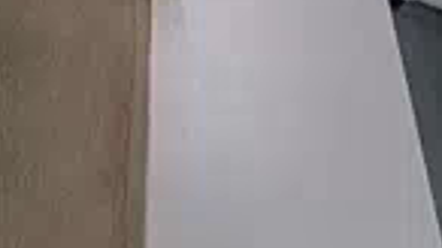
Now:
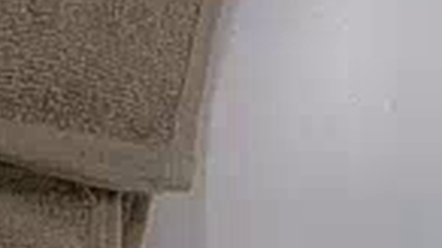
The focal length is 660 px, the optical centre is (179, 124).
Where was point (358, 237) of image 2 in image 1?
[232, 23]
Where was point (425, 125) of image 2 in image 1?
out of view
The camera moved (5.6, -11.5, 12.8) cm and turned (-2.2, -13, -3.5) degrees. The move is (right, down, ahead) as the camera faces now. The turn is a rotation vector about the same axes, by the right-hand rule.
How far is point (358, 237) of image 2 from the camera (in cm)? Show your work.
Same point in image 1: (232, 23)
Lens distortion: small
With the camera's turn undone = (232, 23) rotated by (2.2, 13, 3.5) degrees = (396, 0)
Parallax in y = 0 − 237 = -237 px
Pixels from centre = 0 − 124 = -124 px
Depth = (focal length × move down − pixels from centre × move ahead) ÷ parallax = (660 × (-11.5) − (-124) × 12.8) ÷ (-237) = (-7590 − (-1587.2)) ÷ (-237) = -6002.8 ÷ (-237) = 25.3 cm
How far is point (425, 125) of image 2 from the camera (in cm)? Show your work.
Same point in image 1: out of view, so can't triangulate
Depth by eye ≈ 28.3 cm
